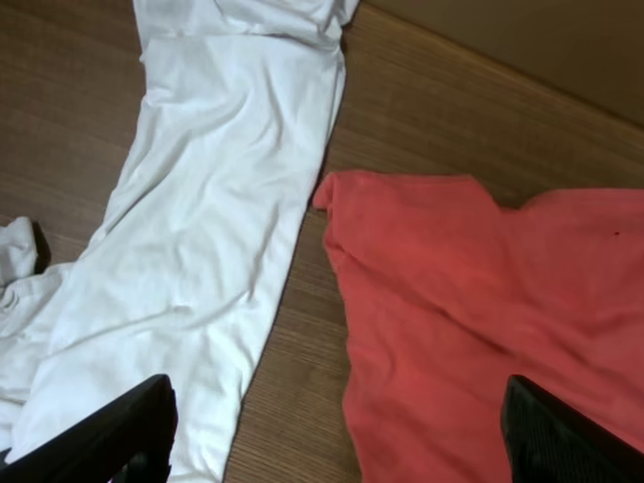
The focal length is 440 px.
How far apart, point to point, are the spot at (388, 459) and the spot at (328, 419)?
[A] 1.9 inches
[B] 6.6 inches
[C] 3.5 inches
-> A
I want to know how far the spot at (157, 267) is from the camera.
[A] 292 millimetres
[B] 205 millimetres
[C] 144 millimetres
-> A
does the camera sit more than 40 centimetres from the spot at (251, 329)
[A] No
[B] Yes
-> A
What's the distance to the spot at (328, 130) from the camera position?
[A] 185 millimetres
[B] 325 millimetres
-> B
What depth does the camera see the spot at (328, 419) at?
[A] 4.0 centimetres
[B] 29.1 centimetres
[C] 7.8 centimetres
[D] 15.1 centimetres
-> B
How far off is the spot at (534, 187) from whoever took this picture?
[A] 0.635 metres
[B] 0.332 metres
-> B
